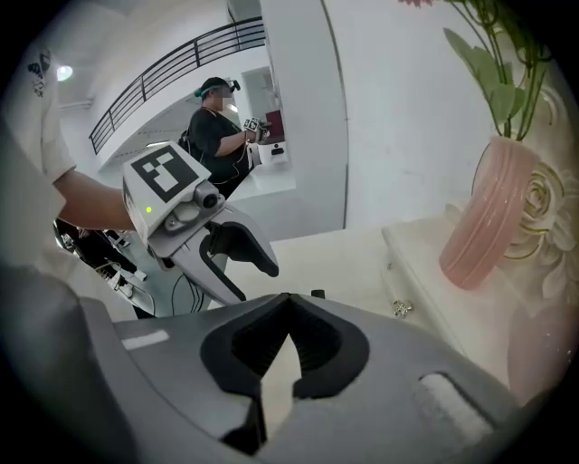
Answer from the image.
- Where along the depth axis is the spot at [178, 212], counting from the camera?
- The camera sees the spot at [178, 212] at a depth of 11.6 cm.
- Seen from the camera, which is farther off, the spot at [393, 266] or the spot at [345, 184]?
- Of the spot at [393, 266] and the spot at [345, 184], the one with the larger depth is the spot at [345, 184].
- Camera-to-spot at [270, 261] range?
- In this image, the depth of the spot at [270, 261] is roughly 17.2 cm.
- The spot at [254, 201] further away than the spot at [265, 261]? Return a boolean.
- true
